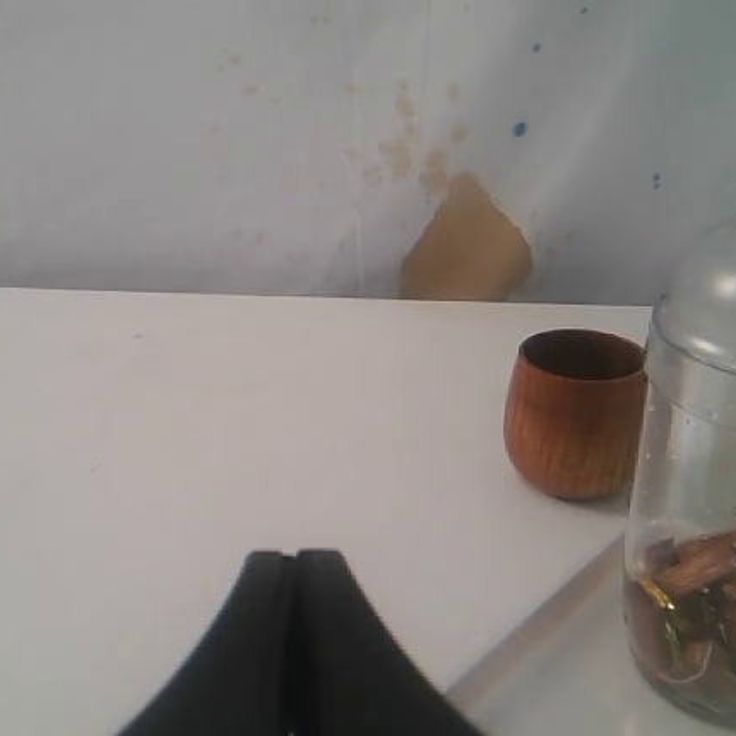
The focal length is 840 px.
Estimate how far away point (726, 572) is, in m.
0.295
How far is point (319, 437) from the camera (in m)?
0.523
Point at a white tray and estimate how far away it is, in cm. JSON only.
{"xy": [555, 718], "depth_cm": 33.0}
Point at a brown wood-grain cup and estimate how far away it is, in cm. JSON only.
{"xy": [577, 413], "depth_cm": 42.6}
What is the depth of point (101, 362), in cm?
62.8
